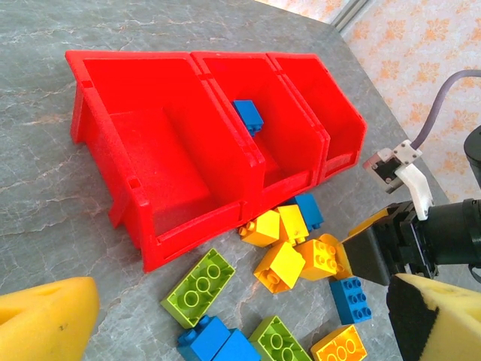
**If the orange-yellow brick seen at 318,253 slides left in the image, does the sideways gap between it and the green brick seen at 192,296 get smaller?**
yes

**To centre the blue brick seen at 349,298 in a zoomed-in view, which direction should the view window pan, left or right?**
right

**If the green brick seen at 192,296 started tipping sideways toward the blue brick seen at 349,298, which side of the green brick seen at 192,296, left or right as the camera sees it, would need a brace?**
right

